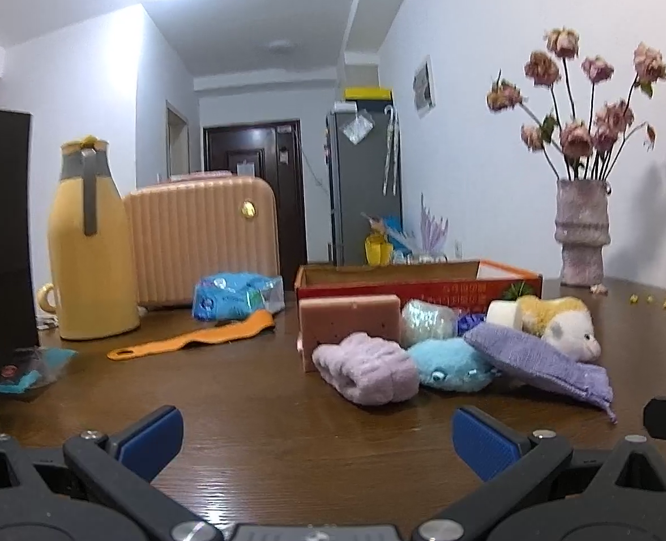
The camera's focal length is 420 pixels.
From where the picture was taken, the surface at [435, 152] is about 243.2 centimeters away.
distance from the surface at [157, 237] to the surface at [510, 455] is roughly 73.9 centimeters
Judging by eye, the surface at [510, 455] is 9.7 centimeters from the camera.
Between the surface at [561, 446] and the surface at [157, 237], the one more in the foreground is the surface at [561, 446].
The distance from the camera to the surface at [58, 281] is 54.1 centimeters.
Out of the surface at [245, 257] and the surface at [451, 349], the one further from the camera is the surface at [245, 257].
The distance separating the surface at [451, 349] and the surface at [58, 281] is roughly 55.1 centimeters.
From the surface at [561, 446] to the surface at [435, 152] it is 253.1 centimeters.
